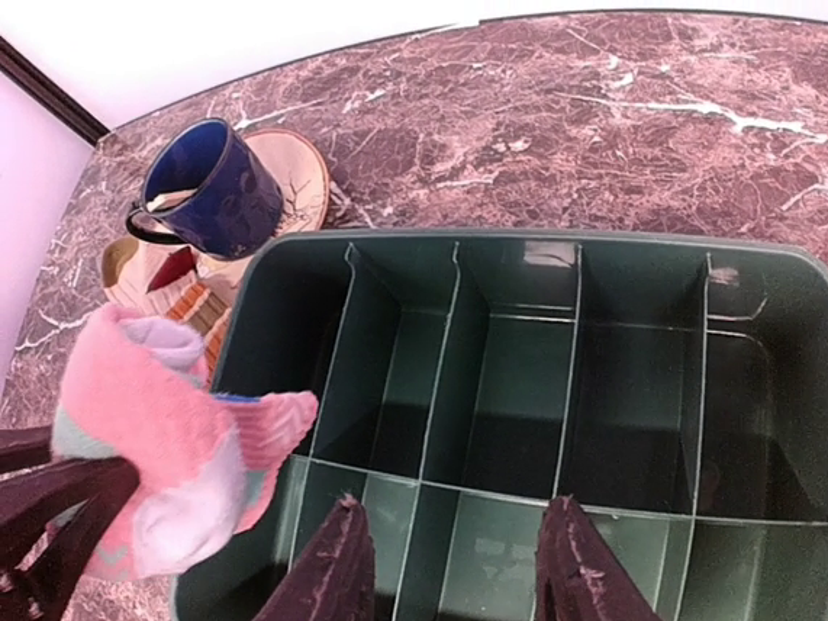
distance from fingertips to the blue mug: 32 cm
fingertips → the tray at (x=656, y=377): 21 cm
